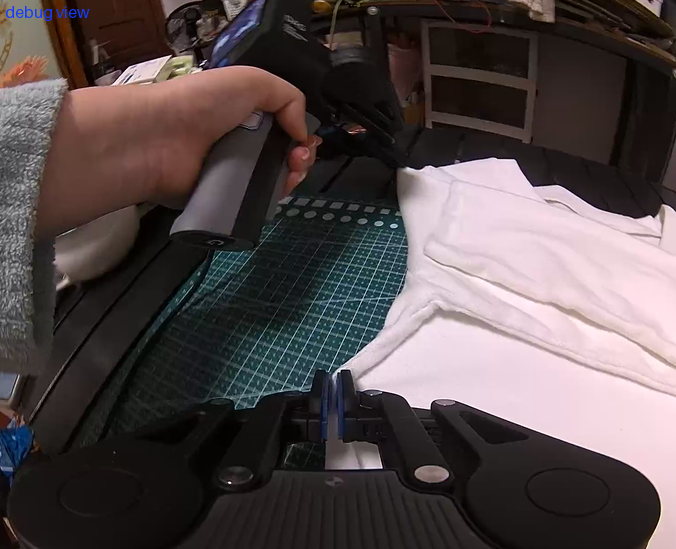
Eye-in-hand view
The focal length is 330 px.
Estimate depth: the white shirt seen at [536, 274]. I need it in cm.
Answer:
19
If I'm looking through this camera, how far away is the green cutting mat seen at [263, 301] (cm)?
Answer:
22
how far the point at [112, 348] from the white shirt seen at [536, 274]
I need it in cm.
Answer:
31
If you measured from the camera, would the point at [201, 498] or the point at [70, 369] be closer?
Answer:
point at [201, 498]
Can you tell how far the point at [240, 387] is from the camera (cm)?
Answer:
17
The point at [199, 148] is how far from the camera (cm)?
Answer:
14
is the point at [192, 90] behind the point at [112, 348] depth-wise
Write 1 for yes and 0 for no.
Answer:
0
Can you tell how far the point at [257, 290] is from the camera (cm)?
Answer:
23
